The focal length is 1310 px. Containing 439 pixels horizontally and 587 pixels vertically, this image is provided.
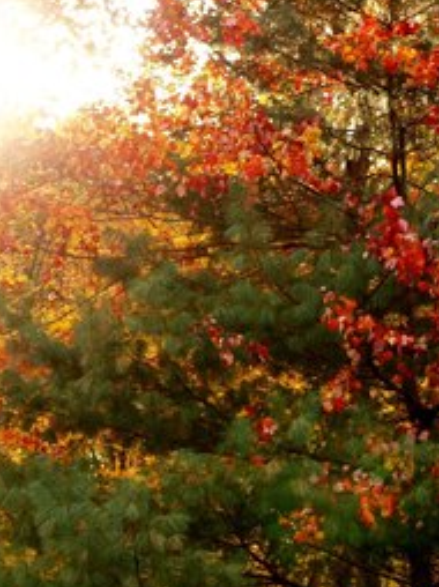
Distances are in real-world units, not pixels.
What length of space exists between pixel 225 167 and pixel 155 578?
3224mm

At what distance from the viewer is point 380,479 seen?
24.0ft

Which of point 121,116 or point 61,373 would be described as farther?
point 121,116

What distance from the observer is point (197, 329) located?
343 inches

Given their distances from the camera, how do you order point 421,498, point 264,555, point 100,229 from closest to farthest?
point 421,498, point 264,555, point 100,229

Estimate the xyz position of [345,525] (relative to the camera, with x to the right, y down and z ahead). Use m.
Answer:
(0.70, 1.28, 7.29)

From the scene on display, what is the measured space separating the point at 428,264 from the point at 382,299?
40cm

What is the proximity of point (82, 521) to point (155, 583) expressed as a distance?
1.93 ft

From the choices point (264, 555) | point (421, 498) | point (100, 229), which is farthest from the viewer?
point (100, 229)

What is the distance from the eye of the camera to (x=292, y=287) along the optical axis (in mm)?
8606

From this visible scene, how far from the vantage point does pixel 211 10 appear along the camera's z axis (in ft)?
30.8

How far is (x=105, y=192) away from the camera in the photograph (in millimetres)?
10431

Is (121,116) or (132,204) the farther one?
(121,116)

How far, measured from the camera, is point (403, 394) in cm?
870

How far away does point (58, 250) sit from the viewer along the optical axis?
417 inches

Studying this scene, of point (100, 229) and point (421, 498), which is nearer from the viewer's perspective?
point (421, 498)

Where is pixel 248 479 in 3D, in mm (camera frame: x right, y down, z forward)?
(170, 1098, 7764)

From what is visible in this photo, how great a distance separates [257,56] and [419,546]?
346 cm

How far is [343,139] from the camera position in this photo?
884 cm

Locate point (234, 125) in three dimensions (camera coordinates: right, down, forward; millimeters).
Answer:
(106, -1181, 9219)

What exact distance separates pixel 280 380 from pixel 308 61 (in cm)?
236

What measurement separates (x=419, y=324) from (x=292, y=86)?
1.82 m

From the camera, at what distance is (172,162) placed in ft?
31.5
